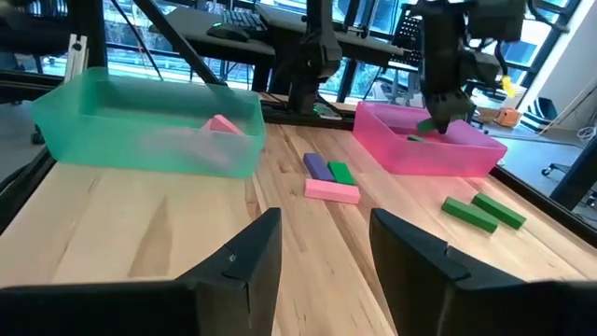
which direction does the green block near 461,210 have to move sideways to be centered in the pic?
left
Toward the purple block near 313,161: must the green block near 461,210 shift left or right in the frame?
left
To place the pink block near 326,190 at the green block near 461,210, which direction across the image would it travel, left or right?
right
